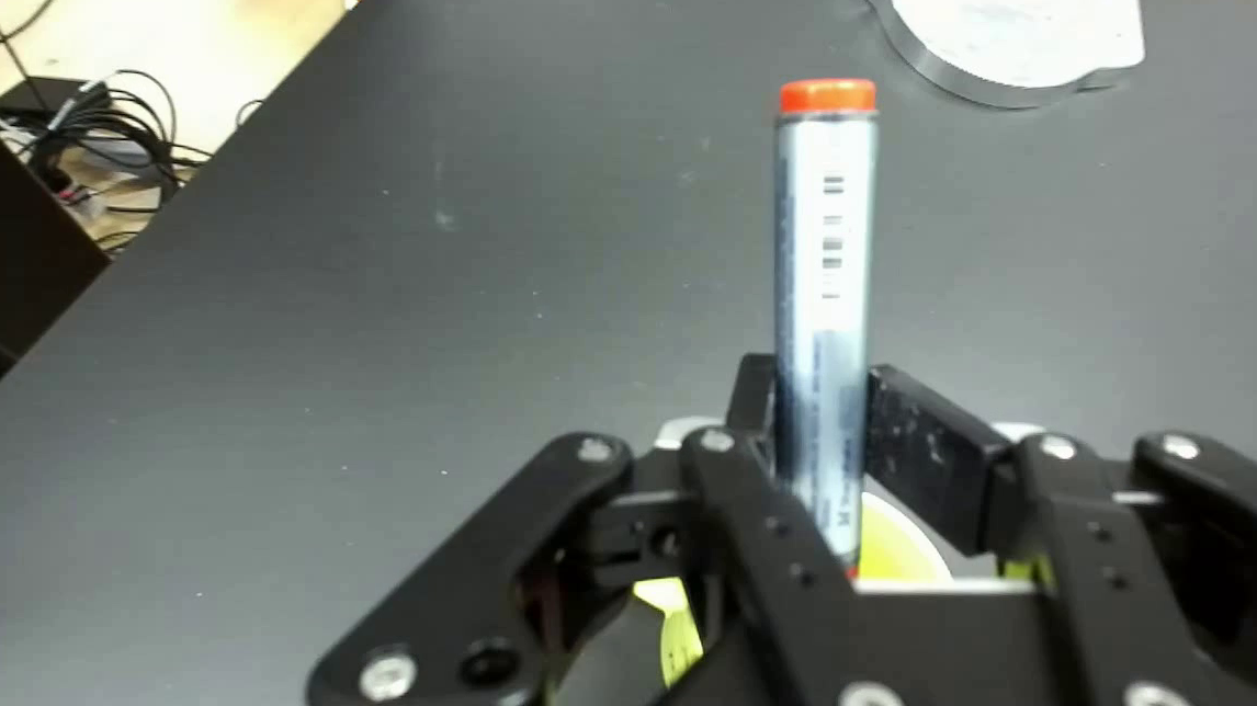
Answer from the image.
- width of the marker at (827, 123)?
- roughly 0.7 in
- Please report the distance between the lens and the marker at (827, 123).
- Around 5.6 in.
